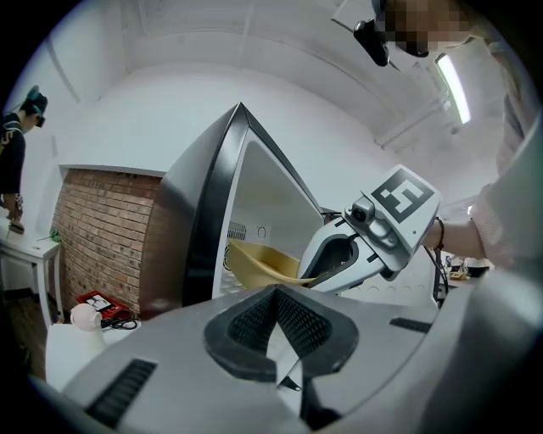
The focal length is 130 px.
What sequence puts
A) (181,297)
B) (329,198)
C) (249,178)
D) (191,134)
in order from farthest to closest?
(329,198)
(191,134)
(249,178)
(181,297)

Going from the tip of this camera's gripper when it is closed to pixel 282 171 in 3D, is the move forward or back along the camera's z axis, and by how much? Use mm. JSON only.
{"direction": "forward", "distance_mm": 69}

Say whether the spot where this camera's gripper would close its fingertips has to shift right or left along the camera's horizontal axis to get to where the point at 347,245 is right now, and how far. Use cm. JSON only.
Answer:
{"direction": "right", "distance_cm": 9.6}

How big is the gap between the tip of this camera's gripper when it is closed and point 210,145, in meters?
0.15

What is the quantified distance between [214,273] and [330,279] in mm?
122

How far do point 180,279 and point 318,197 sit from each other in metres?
0.96

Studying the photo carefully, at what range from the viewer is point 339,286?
0.12 meters

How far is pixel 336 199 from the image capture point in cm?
97.6

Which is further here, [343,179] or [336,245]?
[343,179]

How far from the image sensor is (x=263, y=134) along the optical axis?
0.445 ft

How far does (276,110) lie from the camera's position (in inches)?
37.61

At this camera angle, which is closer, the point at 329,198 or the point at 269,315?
the point at 269,315

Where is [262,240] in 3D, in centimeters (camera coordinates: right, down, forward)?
(-3.6, 8.3, 46.1)

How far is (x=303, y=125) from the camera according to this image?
1.01 metres

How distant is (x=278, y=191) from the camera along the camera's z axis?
236 millimetres

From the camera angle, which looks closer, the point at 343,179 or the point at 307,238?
the point at 307,238

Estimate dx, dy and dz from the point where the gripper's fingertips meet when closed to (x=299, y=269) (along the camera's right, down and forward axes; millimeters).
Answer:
(27, 16, 50)

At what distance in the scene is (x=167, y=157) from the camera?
629mm

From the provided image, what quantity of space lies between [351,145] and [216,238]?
1691 millimetres

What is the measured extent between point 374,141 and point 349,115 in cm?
53.9

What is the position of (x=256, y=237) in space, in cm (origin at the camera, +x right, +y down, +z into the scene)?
(-5.5, 7.0, 43.6)

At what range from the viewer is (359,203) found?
13.7 centimetres

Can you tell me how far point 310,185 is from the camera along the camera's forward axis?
911mm

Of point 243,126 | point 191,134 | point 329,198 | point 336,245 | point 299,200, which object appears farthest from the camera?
point 329,198

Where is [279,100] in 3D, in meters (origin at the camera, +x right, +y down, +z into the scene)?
(0.070, -1.162, 1.002)

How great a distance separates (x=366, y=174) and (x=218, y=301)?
64.66 inches

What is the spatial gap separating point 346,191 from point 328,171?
241 mm
